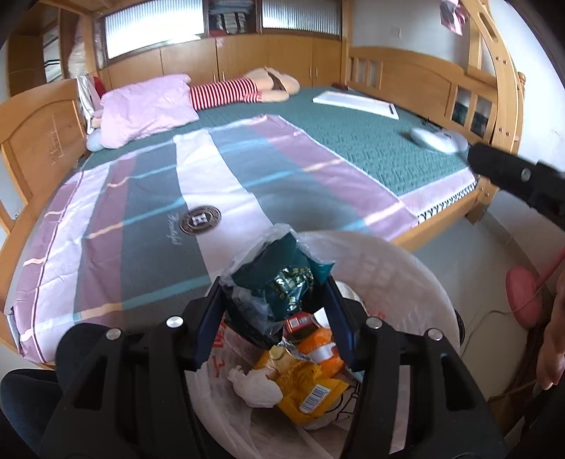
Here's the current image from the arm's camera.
Query: Camera-wise, the tissue seen at (254,387) or the spot at (146,232), which is closer? Tell me briefly.
Result: The tissue seen at (254,387), it seems.
Query: Of the two, the spot at (149,137) and the bin seen at (417,282), which is closest to the camera? Answer in a sentence.
Result: The bin seen at (417,282) is closest.
Query: Please give distance of the tissue seen at (254,387) from the spot at (333,60). (Unit: mm) Roughly is fine. Tell me briefly.
Result: 2050 mm or so.
Query: In this picture, how far from the camera is the spot at (129,270)? (Unit: mm) Roughly is fine. Answer in a sentence.
Result: That's 301 mm.
Query: Camera distance of the spot at (333,60)? (Unit: mm) Roughly is fine. Tell me briefly.
Result: 1389 mm from the camera.
